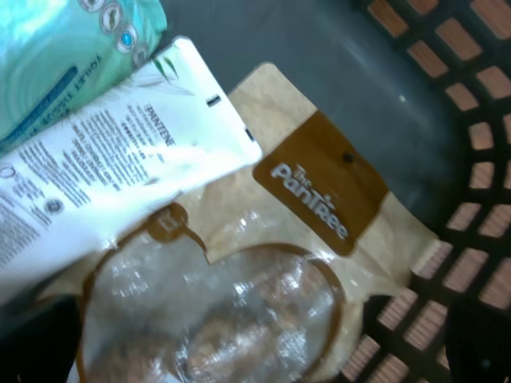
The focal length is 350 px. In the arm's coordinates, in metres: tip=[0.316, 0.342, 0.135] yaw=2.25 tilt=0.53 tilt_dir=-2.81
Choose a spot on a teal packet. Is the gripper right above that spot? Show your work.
Teal packet: pixel (30, 56)
Where the gripper would land: (221, 259)
Offset right in the image: about -0.080 m
Offset up in the image: about 0.088 m
Image right, in the arm's axes = (cos(yaw), sin(yaw)) = (cos(2.25), sin(2.25)) = (-0.628, 0.778)
Image up, in the arm's axes = (-sin(yaw), cos(yaw)) = (-0.778, -0.628)
Move = offset right * image right + offset up * image up = -0.080 * (-0.628, 0.778) + 0.088 * (-0.778, -0.628) = (-0.018, -0.118) m
New position = tip + move = (0.316, 0.342) + (-0.018, -0.118) = (0.298, 0.224) m
Length of the move = sqrt((-0.018)^2 + (-0.118)^2) = 0.119 m
Lined up (within 0.02 m)? 0.119 >= 0.02, so no
